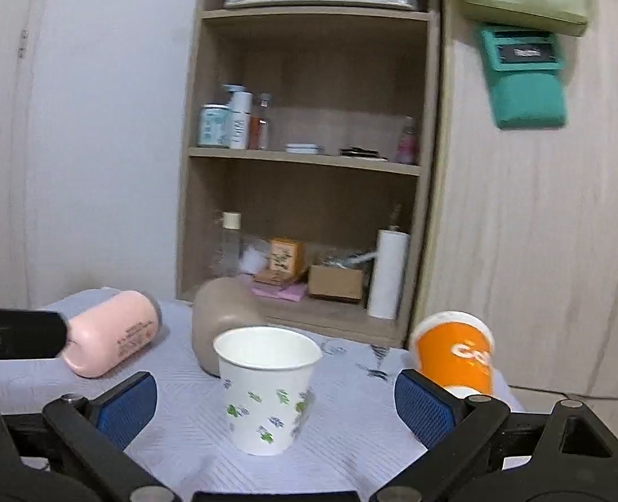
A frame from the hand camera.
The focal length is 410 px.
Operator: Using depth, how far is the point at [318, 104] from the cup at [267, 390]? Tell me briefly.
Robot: About 90.9 centimetres.
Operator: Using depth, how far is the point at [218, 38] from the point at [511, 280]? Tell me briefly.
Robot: About 80.4 centimetres.
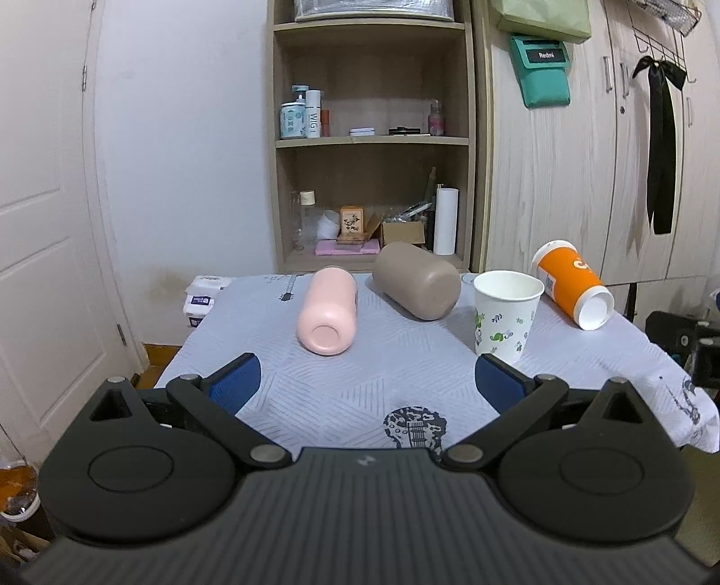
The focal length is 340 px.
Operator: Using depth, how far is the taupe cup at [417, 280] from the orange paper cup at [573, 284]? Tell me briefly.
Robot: About 21.5 centimetres.
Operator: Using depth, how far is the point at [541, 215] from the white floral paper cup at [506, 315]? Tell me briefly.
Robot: About 57.6 centimetres.
